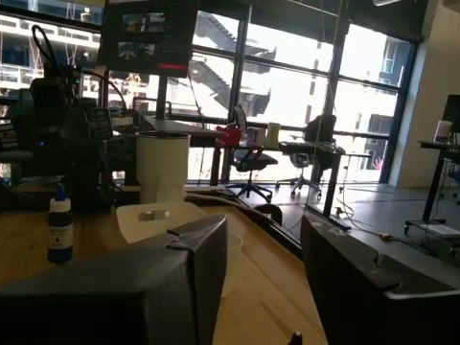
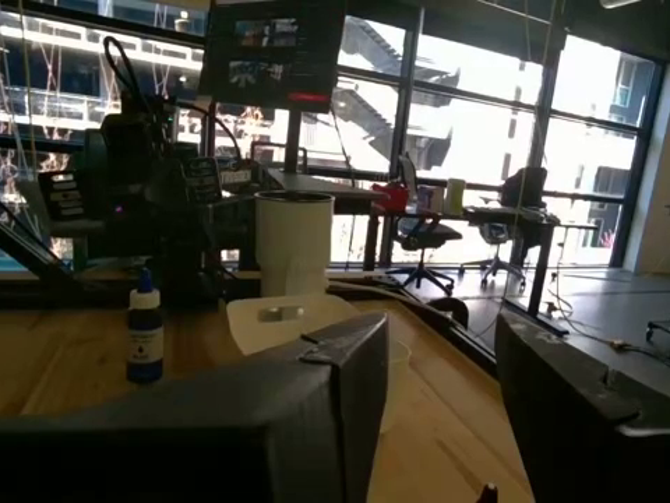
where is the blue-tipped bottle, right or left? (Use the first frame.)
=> left
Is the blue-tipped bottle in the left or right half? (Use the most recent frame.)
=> left
